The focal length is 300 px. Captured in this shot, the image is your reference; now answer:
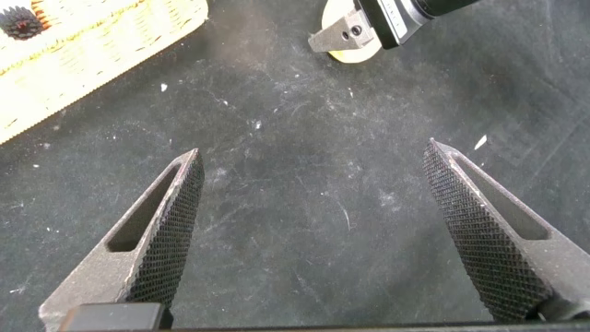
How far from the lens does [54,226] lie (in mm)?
223

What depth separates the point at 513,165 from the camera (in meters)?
0.31

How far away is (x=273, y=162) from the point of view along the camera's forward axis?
26.6 centimetres

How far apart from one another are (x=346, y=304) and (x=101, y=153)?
0.774ft

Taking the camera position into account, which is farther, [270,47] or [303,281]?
[270,47]

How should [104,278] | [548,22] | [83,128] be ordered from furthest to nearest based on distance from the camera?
[548,22] > [83,128] > [104,278]

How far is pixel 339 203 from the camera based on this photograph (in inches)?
10.47

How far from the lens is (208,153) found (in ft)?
0.85

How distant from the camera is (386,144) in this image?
0.29 metres

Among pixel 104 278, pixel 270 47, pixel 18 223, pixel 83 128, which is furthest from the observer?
pixel 270 47

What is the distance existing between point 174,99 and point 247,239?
14.1cm

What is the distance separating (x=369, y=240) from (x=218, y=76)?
0.20 metres

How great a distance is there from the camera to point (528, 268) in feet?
0.23

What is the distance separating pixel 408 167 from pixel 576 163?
0.20m

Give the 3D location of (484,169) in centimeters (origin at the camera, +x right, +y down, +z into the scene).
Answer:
(19.8, 0.5, 30.0)

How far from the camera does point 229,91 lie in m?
0.28

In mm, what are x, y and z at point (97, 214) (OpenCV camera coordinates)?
(-150, 39, 230)

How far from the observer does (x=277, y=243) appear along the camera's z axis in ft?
0.81

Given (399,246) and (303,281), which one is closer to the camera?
(303,281)

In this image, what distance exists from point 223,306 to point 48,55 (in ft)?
0.72

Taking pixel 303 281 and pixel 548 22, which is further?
pixel 548 22

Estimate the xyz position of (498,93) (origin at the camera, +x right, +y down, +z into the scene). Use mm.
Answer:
(235, -80, 332)

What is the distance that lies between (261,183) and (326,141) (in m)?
0.07
